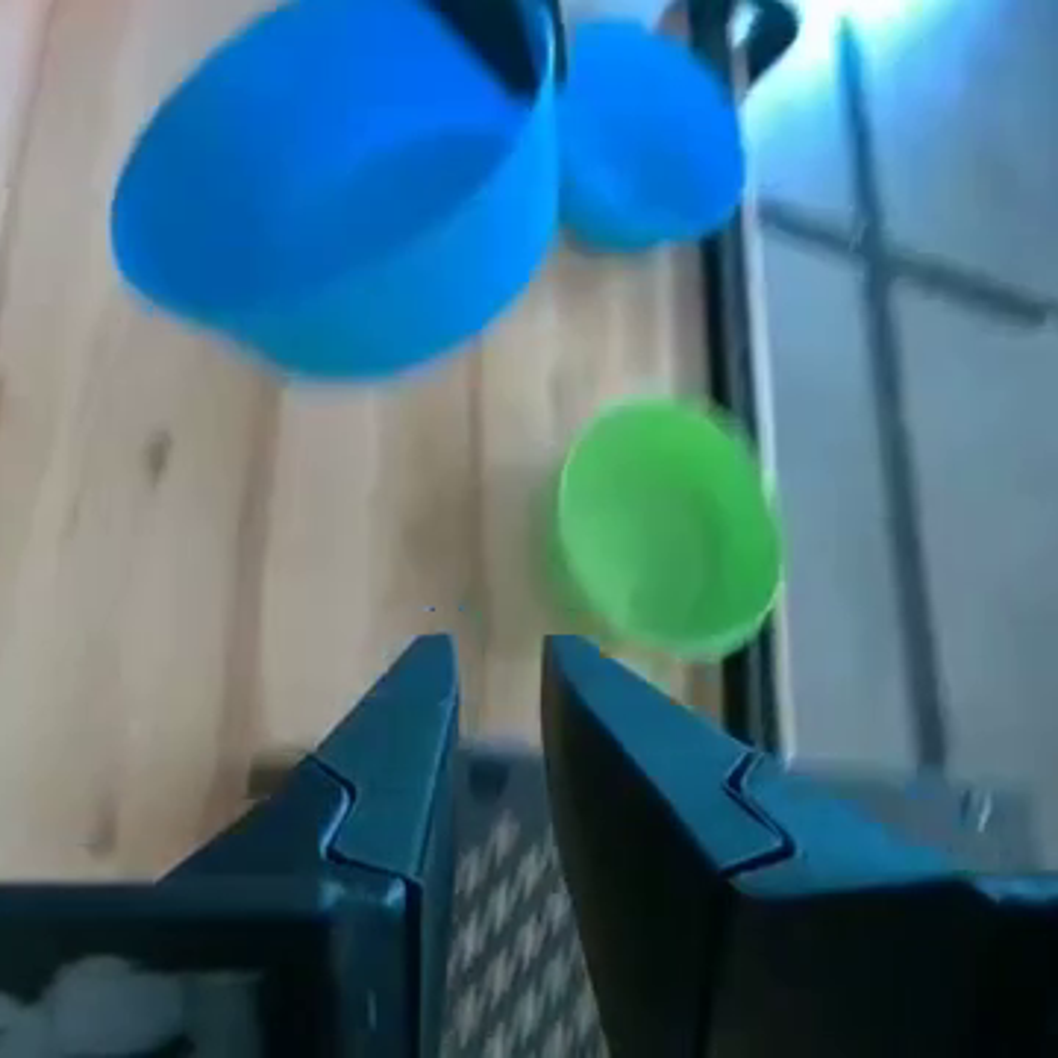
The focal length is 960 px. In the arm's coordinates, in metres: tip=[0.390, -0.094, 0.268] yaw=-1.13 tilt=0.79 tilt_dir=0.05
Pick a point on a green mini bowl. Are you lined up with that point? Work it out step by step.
Green mini bowl: at (665, 530)
Where the gripper would land, going straight down: (190, 817)
Gap right in the picture ≈ 0.216 m
Gap up in the picture ≈ 0.140 m
Picture right, in the arm's axes = (cos(yaw), sin(yaw)) = (cos(-1.13), sin(-1.13)) = (0.427, -0.904)
Picture up, in the arm's axes = (-sin(yaw), cos(yaw)) = (0.904, 0.427)
Move = gap right × picture right + gap up × picture up = 0.216 × (0.427, -0.904) + 0.140 × (0.904, 0.427) = (0.219, -0.135) m
Target = tip + move = (0.390, -0.094) + (0.219, -0.135) = (0.609, -0.229) m
Length of the move = √(0.219² + (-0.135)²) = 0.257 m
Lined up (within 0.02 m)? 0.257 ≥ 0.02, so no
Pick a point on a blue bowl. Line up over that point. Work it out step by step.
Blue bowl: at (333, 218)
Where the gripper would land, going straight down: (190, 817)
Gap right in the picture ≈ 0.007 m
Gap up in the picture ≈ 0.159 m
Picture right, in the arm's axes = (cos(yaw), sin(yaw)) = (cos(-1.13), sin(-1.13)) = (0.427, -0.904)
Picture up, in the arm's axes = (-sin(yaw), cos(yaw)) = (0.904, 0.427)
Move = gap right × picture right + gap up × picture up = 0.007 × (0.427, -0.904) + 0.159 × (0.904, 0.427) = (0.147, 0.062) m
Target = tip + move = (0.390, -0.094) + (0.147, 0.062) = (0.537, -0.032) m
Length of the move = √(0.147² + 0.062²) = 0.160 m
Lined up before moving (within 0.02 m)? 0.160 ≥ 0.02, so no
